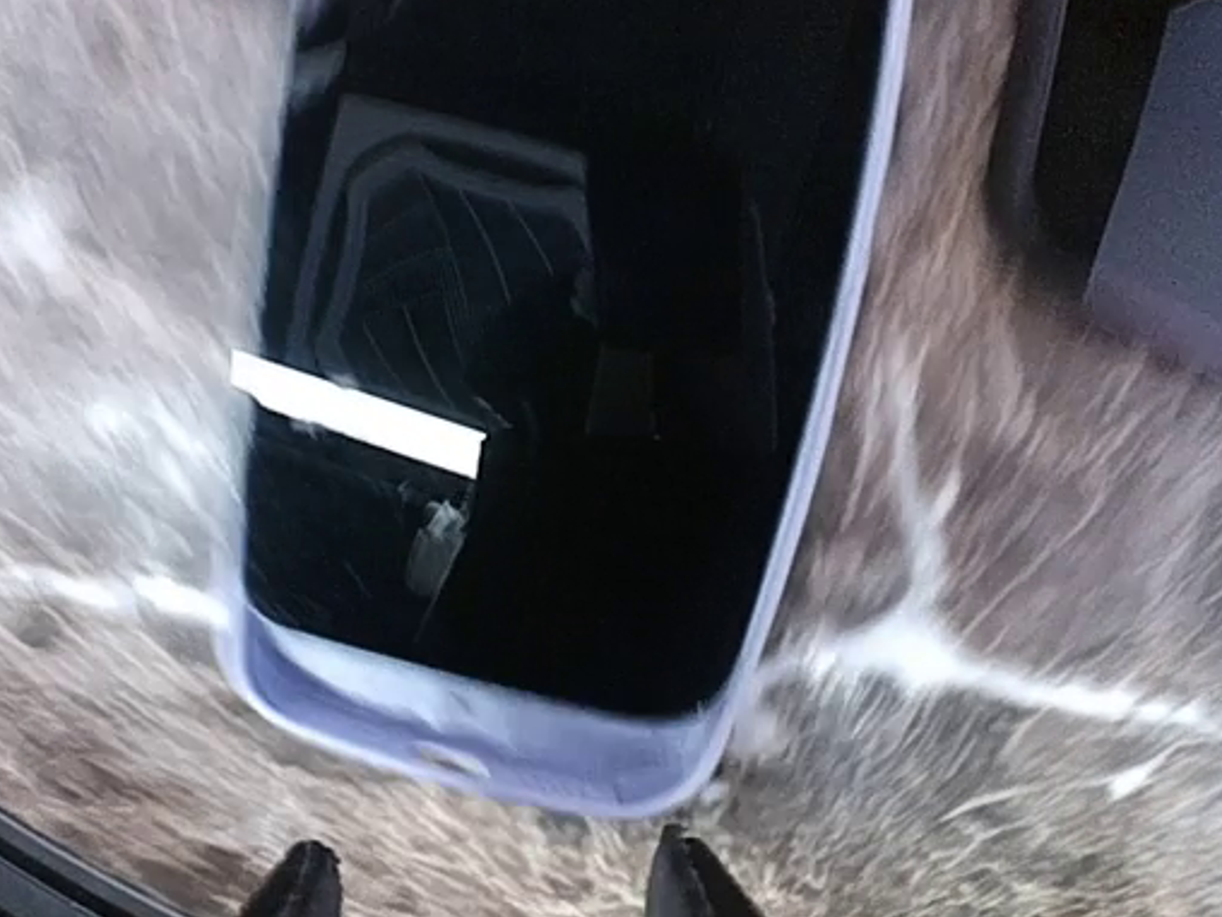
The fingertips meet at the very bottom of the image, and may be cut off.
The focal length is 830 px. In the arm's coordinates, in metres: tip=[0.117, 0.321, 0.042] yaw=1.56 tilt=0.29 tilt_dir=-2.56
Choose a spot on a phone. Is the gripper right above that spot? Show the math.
Phone: at (590, 123)
Spot straight below the gripper: (528, 761)
Offset right in the picture ≈ 0.009 m
Offset up in the picture ≈ 0.092 m
Picture right, in the arm's axes = (cos(yaw), sin(yaw)) = (cos(1.56), sin(1.56)) = (0.011, 1.000)
Picture up, in the arm's axes = (-sin(yaw), cos(yaw)) = (-1.000, 0.011)
Move = offset right * picture right + offset up * picture up = 0.009 * (0.011, 1.000) + 0.092 * (-1.000, 0.011) = (-0.092, 0.010) m
Goal = tip + move = (0.117, 0.321) + (-0.092, 0.010) = (0.025, 0.331) m
Distance to move = sqrt((-0.092)^2 + 0.010^2) = 0.093 m
Lined up (within 0.02 m)? 0.093 >= 0.02, so no
